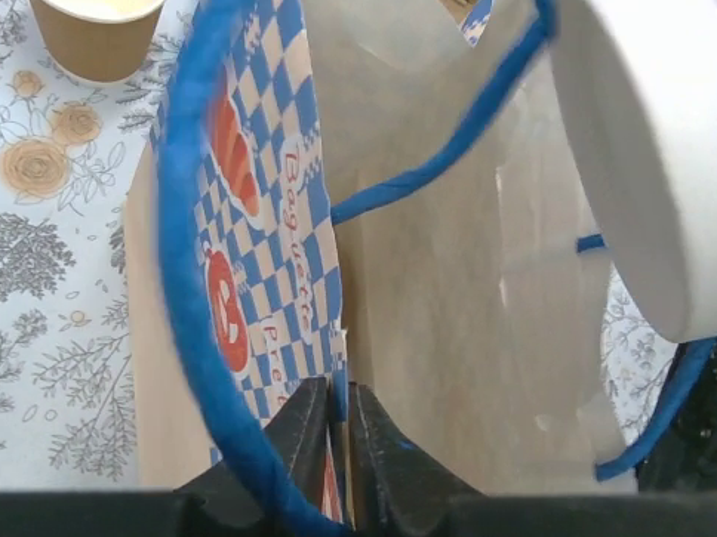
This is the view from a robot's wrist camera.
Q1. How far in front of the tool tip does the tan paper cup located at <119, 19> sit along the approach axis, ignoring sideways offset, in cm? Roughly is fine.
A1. 25

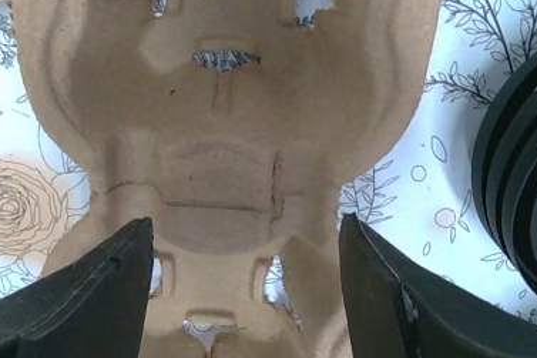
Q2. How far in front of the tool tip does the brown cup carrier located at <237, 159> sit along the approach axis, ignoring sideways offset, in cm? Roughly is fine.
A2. 2

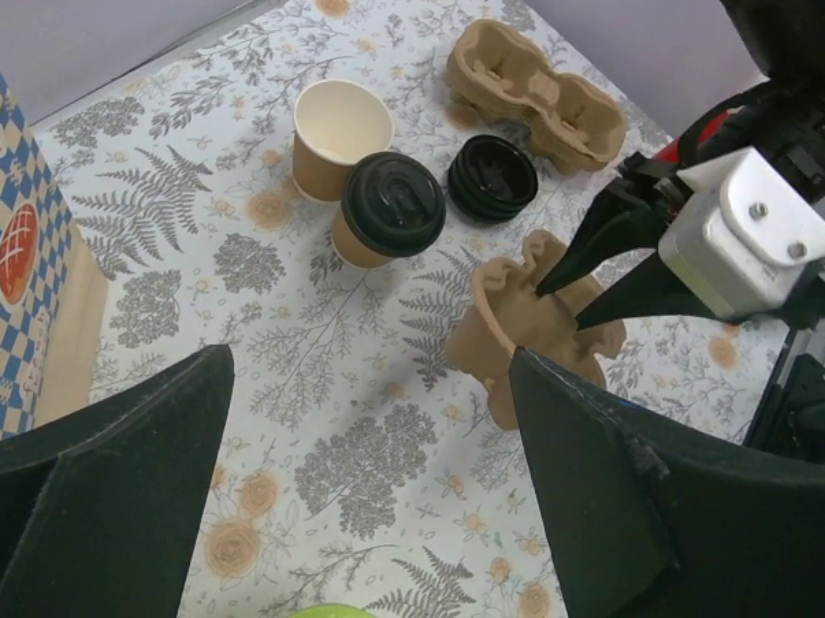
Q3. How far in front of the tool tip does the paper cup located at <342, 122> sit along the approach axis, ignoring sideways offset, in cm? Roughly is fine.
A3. 33

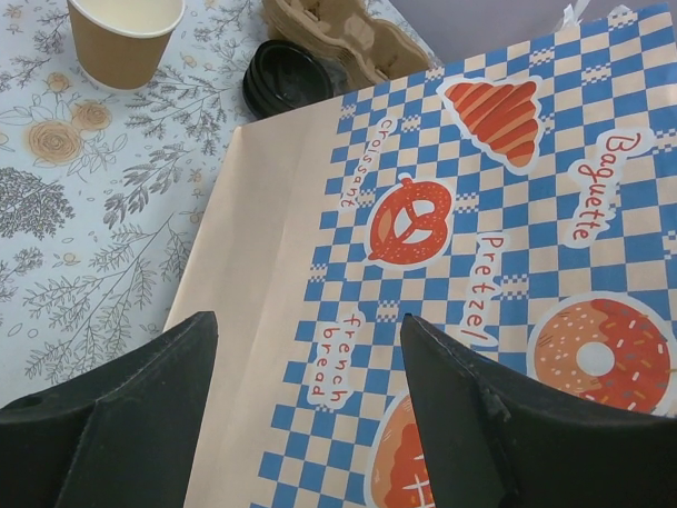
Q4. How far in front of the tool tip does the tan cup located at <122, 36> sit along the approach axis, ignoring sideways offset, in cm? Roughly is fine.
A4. 25

